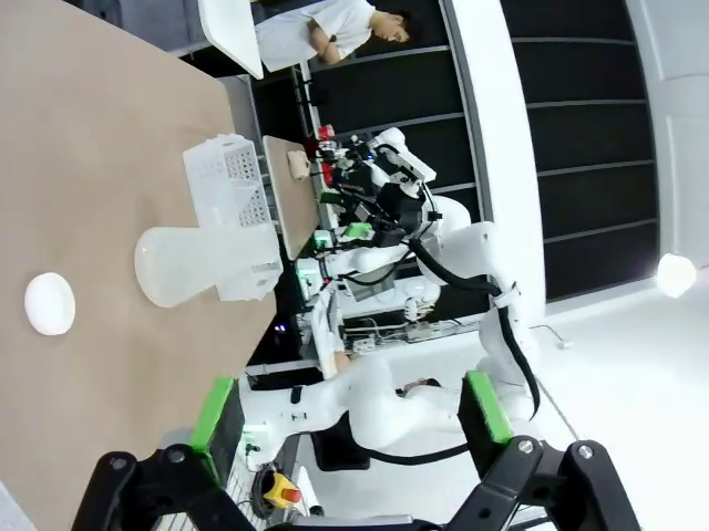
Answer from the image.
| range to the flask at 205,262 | 44 centimetres. |
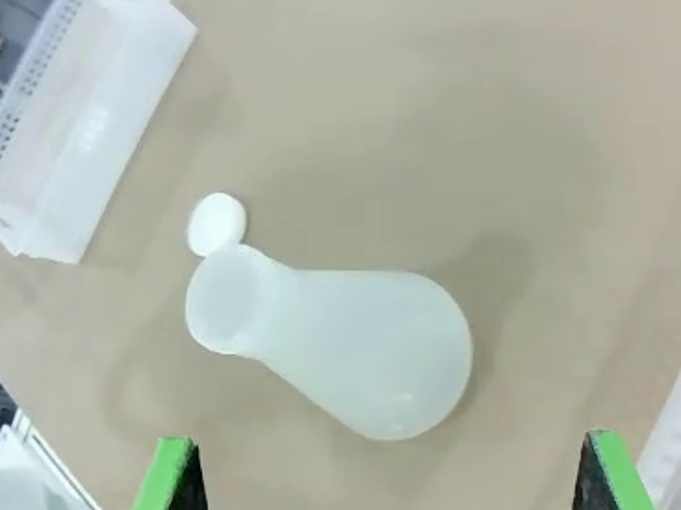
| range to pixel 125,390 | 56 centimetres. |
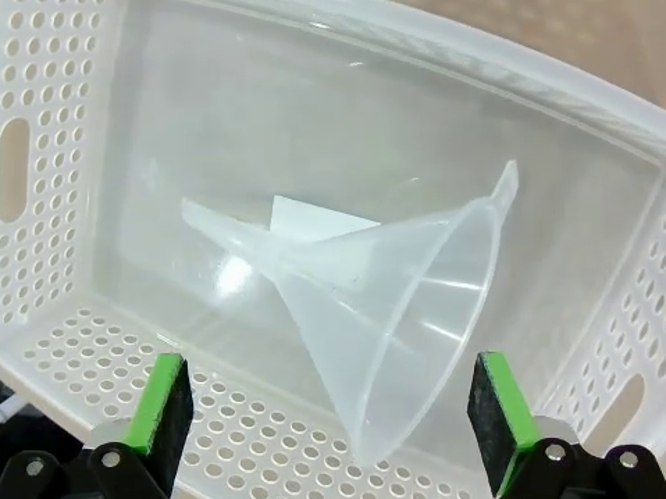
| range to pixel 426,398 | 24 centimetres. |
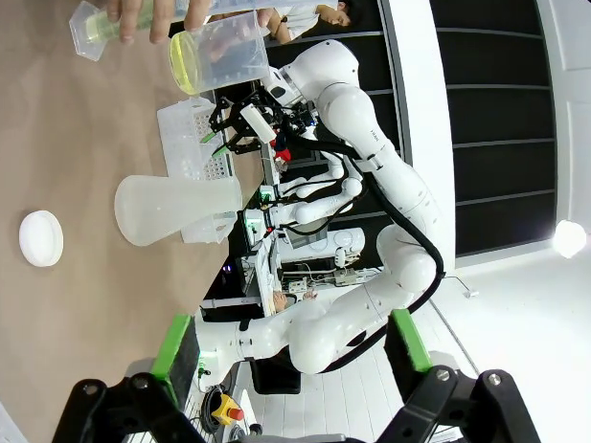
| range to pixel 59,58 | 30 centimetres. |
